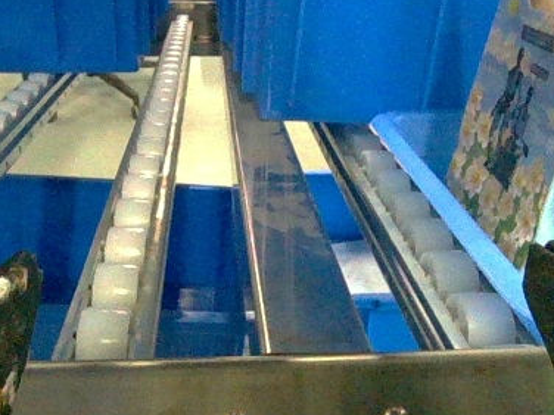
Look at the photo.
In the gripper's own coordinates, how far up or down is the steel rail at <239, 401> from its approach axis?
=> down 0.105 m
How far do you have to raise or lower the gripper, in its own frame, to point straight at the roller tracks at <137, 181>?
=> down 0.162 m
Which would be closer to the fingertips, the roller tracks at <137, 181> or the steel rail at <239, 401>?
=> steel rail
